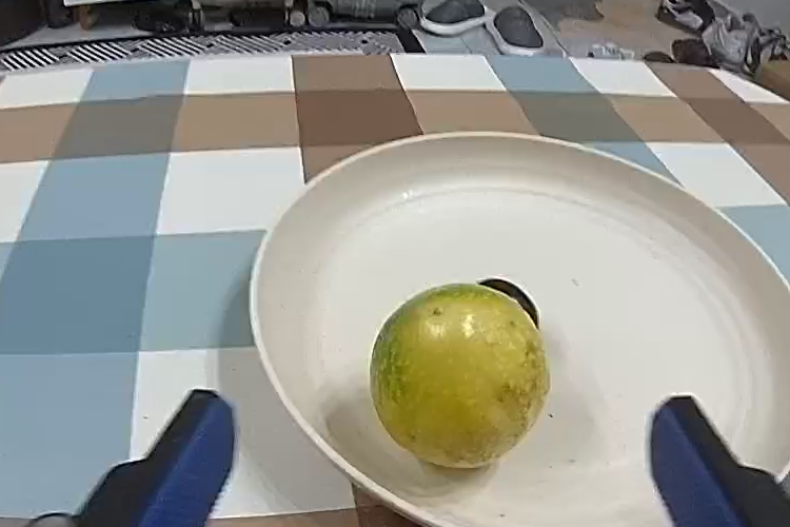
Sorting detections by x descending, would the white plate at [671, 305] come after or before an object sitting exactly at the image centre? before
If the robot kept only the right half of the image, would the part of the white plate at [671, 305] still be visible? yes
